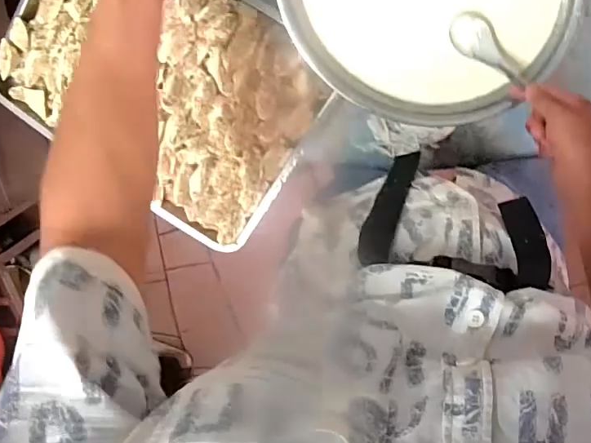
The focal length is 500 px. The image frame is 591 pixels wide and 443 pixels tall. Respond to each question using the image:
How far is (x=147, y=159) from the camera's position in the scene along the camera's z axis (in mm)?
382

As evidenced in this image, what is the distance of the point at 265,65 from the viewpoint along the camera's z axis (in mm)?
632

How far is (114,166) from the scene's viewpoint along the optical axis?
0.35 m

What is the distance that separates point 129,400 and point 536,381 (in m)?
0.23

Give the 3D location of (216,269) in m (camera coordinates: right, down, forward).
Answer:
(-0.263, 0.163, 1.663)

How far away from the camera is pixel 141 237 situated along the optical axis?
0.38m

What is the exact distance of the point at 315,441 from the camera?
23.3 cm

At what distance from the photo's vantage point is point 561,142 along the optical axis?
17.02 inches

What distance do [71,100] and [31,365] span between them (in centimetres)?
20.6

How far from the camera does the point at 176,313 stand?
176.0 cm

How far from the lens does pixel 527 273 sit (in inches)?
14.22

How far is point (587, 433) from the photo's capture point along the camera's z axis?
238mm

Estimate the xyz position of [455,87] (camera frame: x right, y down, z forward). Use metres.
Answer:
(0.327, -0.269, 0.959)

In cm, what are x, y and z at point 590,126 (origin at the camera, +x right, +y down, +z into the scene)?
(28.6, -8.5, 42.0)

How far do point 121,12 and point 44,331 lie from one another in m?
0.25
